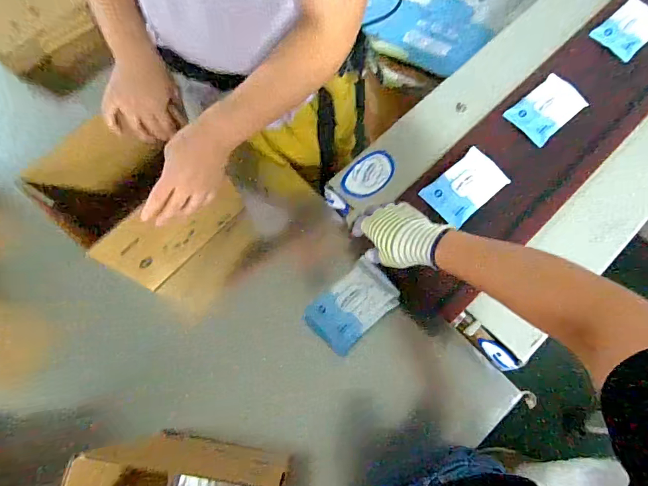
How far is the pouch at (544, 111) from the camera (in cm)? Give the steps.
Edges: (520, 132), (572, 85)
Actual size ≈ 12.2 cm
Apparent size = sqrt((572 - 520)^2 + (132 - 85)^2) = 70 px
Focal length ≈ 410 px
Depth = focal length * actual size / apparent size = 410 * 12.2 / 70 = 71.5 cm
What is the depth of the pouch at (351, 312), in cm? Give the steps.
Edges: (318, 337), (385, 274)
Actual size ≈ 14.8 cm
Apparent size = sqrt((385 - 318)^2 + (337 - 274)^2) = 92 px
Depth = focal length * actual size / apparent size = 410 * 14.8 / 92 = 66.0 cm
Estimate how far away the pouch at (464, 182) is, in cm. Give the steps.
Edges: (435, 212), (492, 160)
Actual size ≈ 12.4 cm
Apparent size = sqrt((492 - 435)^2 + (212 - 160)^2) = 77 px
Depth = focal length * actual size / apparent size = 410 * 12.4 / 77 = 66.0 cm
